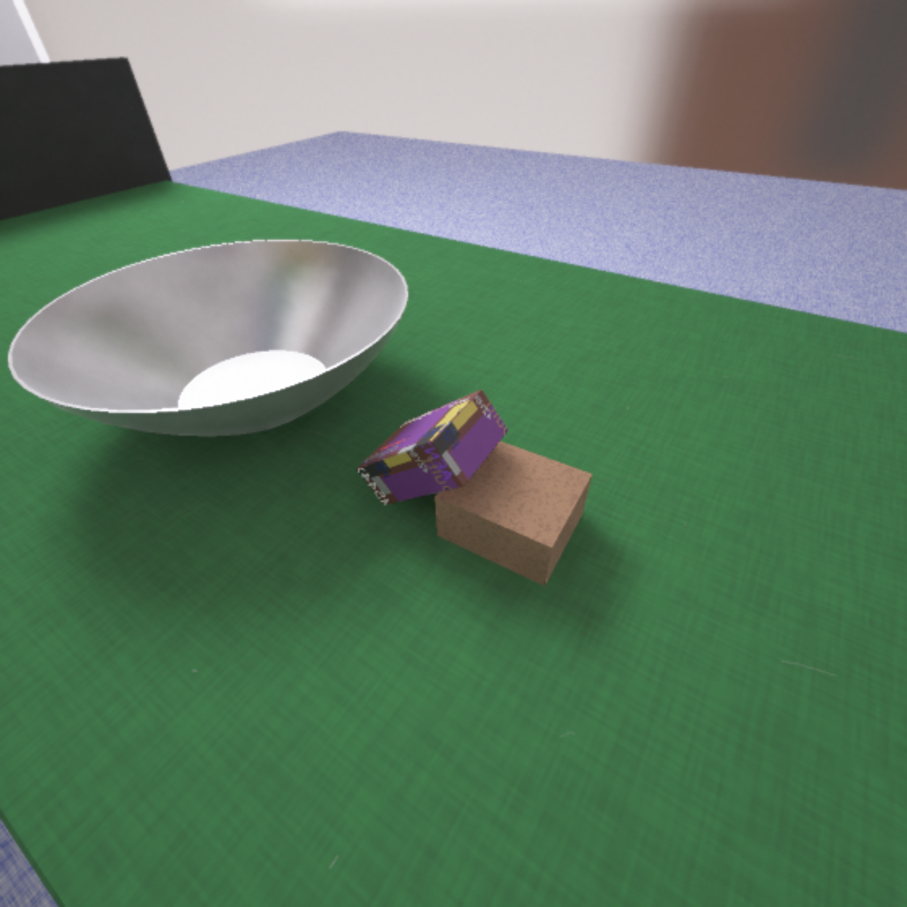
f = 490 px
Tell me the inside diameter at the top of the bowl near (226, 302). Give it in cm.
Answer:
24.7 centimetres
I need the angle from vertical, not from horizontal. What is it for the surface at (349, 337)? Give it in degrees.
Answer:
50 degrees
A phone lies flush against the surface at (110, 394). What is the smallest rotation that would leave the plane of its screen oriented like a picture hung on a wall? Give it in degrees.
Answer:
48 degrees
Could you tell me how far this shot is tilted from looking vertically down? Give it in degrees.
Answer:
48 degrees
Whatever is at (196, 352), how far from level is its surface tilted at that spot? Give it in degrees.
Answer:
38 degrees
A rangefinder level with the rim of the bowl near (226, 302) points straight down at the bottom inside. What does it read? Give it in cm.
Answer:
7.1 centimetres
